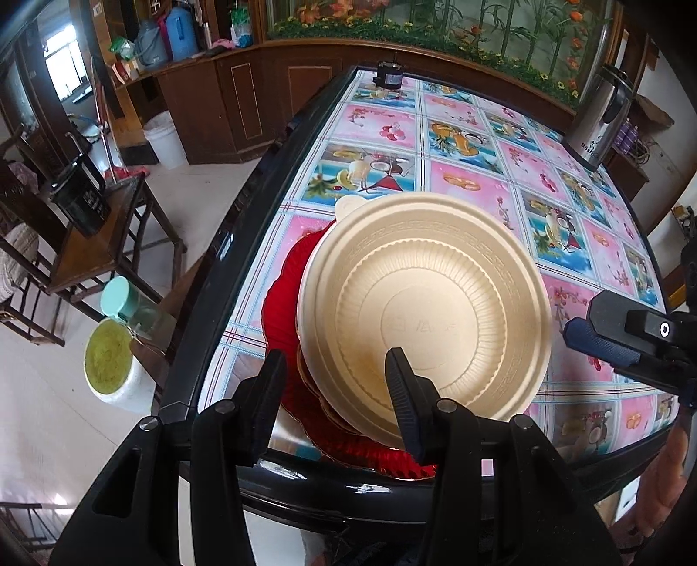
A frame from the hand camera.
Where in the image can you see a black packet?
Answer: I can't tell, because I don't see any black packet.
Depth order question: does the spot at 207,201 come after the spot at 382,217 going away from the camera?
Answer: yep
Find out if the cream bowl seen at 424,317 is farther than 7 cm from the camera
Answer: yep
